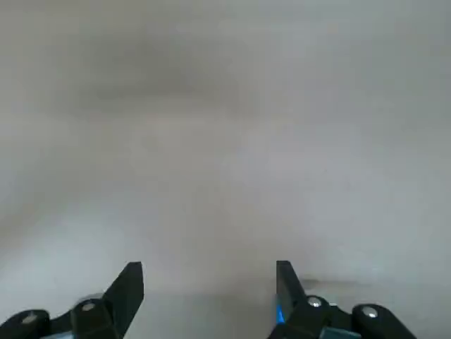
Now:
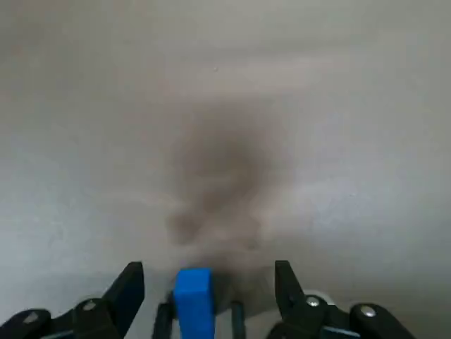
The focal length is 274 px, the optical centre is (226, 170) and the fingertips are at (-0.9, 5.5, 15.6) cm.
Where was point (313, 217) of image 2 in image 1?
[368, 269]
